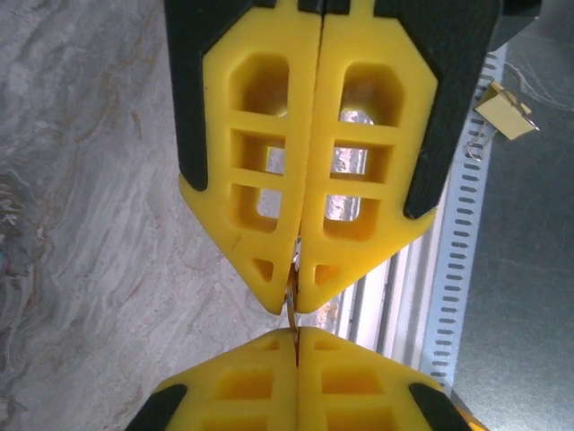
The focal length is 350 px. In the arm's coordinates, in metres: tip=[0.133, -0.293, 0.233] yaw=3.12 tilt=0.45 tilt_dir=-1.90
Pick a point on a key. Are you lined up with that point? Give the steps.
Key: at (291, 314)
Going straight down, the gripper lands at: (260, 250)
Gap right in the image ≈ -0.003 m
Gap up in the image ≈ 0.012 m, after correcting for the viewing angle (in raw pixels, the point is below the landing spot)
Image right, in the arm's axes = (cos(yaw), sin(yaw)) = (cos(3.12), sin(3.12)) = (-1.000, 0.022)
Image up, in the arm's axes = (-sin(yaw), cos(yaw)) = (-0.022, -1.000)
Move = gap right * image right + gap up * image up = -0.003 * (-1.000, 0.022) + 0.012 * (-0.022, -1.000) = (0.003, -0.012) m
New position = tip + move = (0.133, -0.293) + (0.003, -0.012) = (0.136, -0.305) m
Length of the move = sqrt(0.003^2 + (-0.012)^2) = 0.012 m
Lined up (within 0.02 m)? 0.012 < 0.02, so yes
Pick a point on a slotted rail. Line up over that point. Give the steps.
Slotted rail: at (457, 270)
Going straight down, the gripper lands at: (260, 250)
Gap right in the image ≈ 0.194 m
Gap up in the image ≈ -0.025 m
Image right, in the arm's axes = (cos(yaw), sin(yaw)) = (cos(3.12), sin(3.12)) = (-1.000, 0.022)
Image up, in the arm's axes = (-sin(yaw), cos(yaw)) = (-0.022, -1.000)
Move = gap right * image right + gap up * image up = 0.194 * (-1.000, 0.022) + (-0.025) * (-0.022, -1.000) = (-0.193, 0.029) m
New position = tip + move = (0.133, -0.293) + (-0.193, 0.029) = (-0.060, -0.264) m
Length of the move = sqrt((-0.193)^2 + 0.029^2) = 0.195 m
Lined up to begin with (within 0.02 m)? 0.195 >= 0.02, so no
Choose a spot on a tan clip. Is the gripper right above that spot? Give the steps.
Tan clip: at (504, 109)
Going straight down, the gripper lands at: (260, 250)
Gap right in the image ≈ 0.224 m
Gap up in the image ≈ 0.128 m
Image right, in the arm's axes = (cos(yaw), sin(yaw)) = (cos(3.12), sin(3.12)) = (-1.000, 0.022)
Image up, in the arm's axes = (-sin(yaw), cos(yaw)) = (-0.022, -1.000)
Move = gap right * image right + gap up * image up = 0.224 * (-1.000, 0.022) + 0.128 * (-0.022, -1.000) = (-0.227, -0.123) m
New position = tip + move = (0.133, -0.293) + (-0.227, -0.123) = (-0.094, -0.416) m
Length of the move = sqrt((-0.227)^2 + (-0.123)^2) = 0.258 m
Lined up (within 0.02 m)? 0.258 >= 0.02, so no
